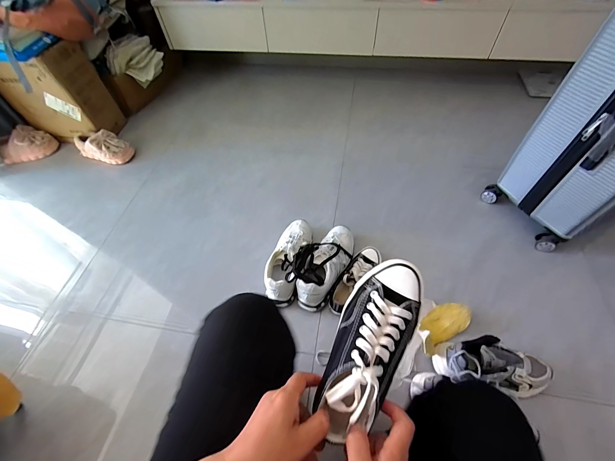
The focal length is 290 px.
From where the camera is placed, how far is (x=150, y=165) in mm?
1255

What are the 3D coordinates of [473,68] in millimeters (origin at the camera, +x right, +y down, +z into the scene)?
(869, -846, 1500)

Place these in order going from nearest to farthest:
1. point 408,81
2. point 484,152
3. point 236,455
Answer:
point 236,455 → point 484,152 → point 408,81

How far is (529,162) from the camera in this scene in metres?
0.884

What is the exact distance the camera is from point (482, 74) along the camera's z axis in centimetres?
151.3

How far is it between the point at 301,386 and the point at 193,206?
2.918 ft

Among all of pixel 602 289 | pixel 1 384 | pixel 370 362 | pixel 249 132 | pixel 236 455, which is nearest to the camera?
pixel 236 455

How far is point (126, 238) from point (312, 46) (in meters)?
1.231

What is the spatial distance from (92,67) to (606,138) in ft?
6.284

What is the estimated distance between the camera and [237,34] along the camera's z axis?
4.490 feet

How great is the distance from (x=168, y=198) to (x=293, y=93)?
1035mm

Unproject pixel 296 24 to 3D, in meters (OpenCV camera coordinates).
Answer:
(-0.052, -0.962, 1.343)

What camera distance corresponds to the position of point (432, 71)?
1512 mm

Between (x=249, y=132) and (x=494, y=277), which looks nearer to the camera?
(x=494, y=277)

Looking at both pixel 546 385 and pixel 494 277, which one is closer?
pixel 546 385

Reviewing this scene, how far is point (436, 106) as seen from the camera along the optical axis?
1495mm

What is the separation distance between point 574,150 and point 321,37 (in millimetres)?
1142

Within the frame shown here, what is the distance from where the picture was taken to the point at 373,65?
1525 mm

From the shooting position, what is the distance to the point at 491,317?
837 millimetres

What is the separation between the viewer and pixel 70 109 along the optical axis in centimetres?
132.0

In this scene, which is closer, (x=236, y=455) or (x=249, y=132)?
(x=236, y=455)

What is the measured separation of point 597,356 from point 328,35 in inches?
61.13

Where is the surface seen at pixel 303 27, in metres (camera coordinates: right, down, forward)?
(-0.020, -0.958, 1.353)
